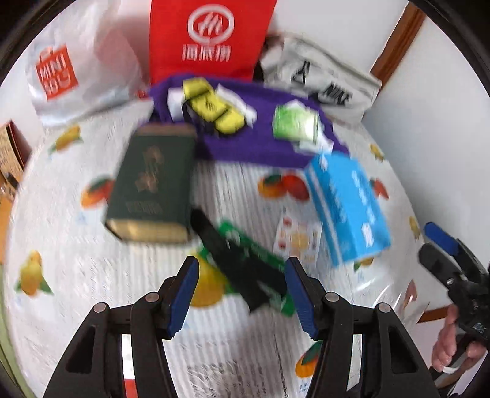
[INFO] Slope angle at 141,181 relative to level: 1°
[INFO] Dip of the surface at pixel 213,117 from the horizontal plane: 21°
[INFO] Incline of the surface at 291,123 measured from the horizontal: 43°
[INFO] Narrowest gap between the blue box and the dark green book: 16.4 cm
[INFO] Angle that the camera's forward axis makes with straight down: 34°
